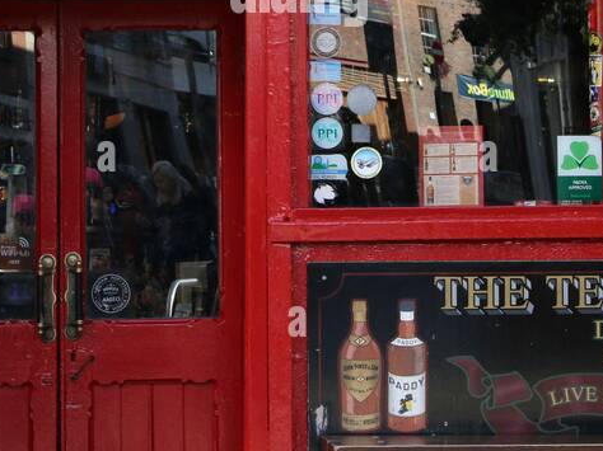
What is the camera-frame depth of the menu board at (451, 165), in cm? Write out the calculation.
Opposite edges: (451, 125), (451, 206)
Actual size across the view ≈ 34.9 cm
Size in pixels = 206 - 125 = 81 px
Focal length ≈ 1620 px
Depth = focal length × actual size / size in pixels = 1620 × 34.9 / 81 = 698.0 cm
